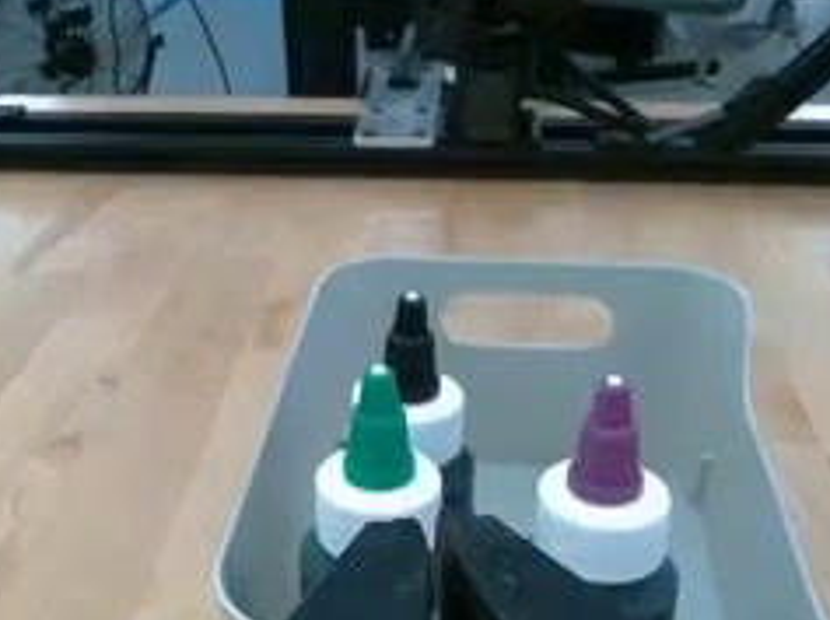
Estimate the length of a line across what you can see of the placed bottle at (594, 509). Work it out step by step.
Physical size ≈ 2.8 cm
Edge pixels: (538, 515), (671, 503)
Size in pixels = √((671 − 538)² + (515 − 503)²) = 134 px
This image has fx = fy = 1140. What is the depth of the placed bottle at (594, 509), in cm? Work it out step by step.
Depth = focal length × physical size / size in pixels = 1140 × 2.8 / 134 = 23.8 cm
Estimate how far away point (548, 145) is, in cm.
70.7
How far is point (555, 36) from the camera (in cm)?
69.8
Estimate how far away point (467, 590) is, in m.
0.090
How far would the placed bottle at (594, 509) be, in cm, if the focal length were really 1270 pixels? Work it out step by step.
Depth = focal length × physical size / size in pixels = 1270 × 2.8 / 134 = 26.5 cm
